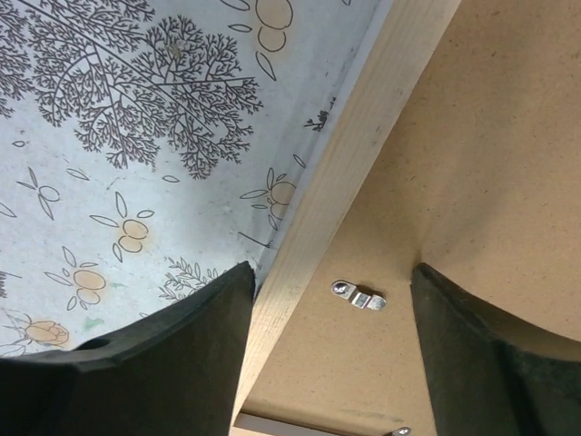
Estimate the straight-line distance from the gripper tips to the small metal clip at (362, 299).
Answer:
2.1 cm.
